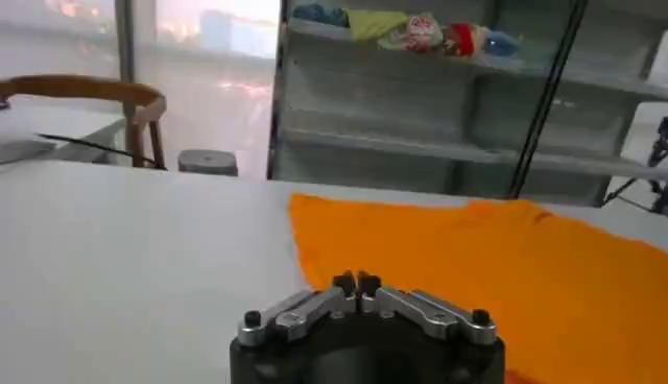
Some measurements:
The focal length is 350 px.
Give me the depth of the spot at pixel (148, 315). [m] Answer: 0.267 m
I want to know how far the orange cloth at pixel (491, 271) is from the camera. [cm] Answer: 40.4 cm
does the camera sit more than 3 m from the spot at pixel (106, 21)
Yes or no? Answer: no
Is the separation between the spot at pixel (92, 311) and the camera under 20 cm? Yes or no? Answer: no
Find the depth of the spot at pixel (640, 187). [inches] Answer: 77.9 in
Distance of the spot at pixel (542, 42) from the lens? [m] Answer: 1.255 m
